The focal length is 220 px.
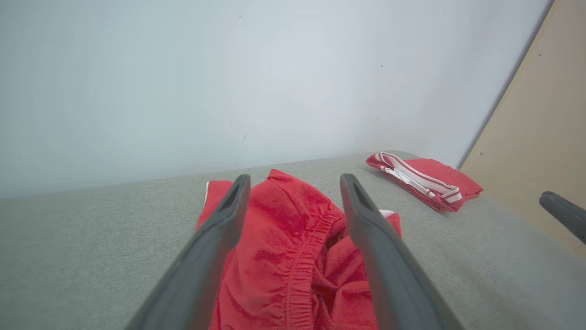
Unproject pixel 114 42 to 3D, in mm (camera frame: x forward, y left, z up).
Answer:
(339, 283, 211)

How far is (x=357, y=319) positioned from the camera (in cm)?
15.8

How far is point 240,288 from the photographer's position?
6.66 inches

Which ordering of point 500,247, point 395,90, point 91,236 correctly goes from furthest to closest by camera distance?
1. point 395,90
2. point 500,247
3. point 91,236

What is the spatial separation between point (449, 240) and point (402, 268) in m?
0.354

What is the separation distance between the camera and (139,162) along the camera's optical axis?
0.442 meters

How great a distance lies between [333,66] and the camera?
54.4cm

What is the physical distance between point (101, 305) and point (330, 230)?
20.5 centimetres

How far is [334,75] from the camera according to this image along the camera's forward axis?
0.556 meters

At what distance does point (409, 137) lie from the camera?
0.838 meters

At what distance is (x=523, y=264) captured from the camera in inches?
12.87

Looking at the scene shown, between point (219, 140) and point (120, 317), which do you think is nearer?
point (120, 317)

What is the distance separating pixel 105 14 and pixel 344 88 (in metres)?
0.505

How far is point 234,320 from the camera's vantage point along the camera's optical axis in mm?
165

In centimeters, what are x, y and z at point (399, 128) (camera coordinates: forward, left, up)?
(78.2, -38.3, 16.6)

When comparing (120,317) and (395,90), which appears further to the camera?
(395,90)

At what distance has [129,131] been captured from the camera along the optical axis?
0.408 metres

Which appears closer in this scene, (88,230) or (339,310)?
(339,310)

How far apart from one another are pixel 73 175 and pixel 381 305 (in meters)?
0.547

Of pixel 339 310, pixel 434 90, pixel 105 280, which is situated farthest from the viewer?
pixel 434 90

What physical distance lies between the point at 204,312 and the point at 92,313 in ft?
0.599

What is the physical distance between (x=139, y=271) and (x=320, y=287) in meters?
0.167

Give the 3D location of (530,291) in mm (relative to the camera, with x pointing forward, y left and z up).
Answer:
(283, -329, -161)
